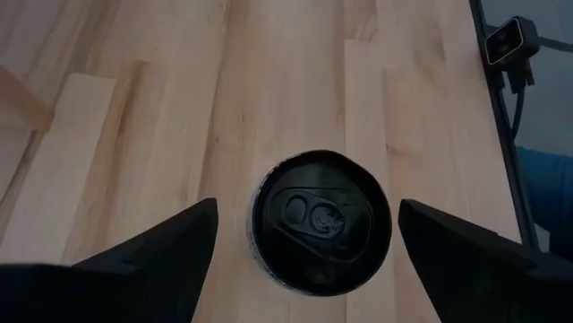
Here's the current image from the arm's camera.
Query: Would you say the dark lid at (x=320, y=229) is wider than 30 millimeters?
[A] Yes
[B] No
Result: [A]
Query: how far away is the dark lid at (x=320, y=229) from the camera in this shot
[A] 866 millimeters
[B] 219 millimeters
[C] 110 millimeters
[D] 436 millimeters
Result: [C]
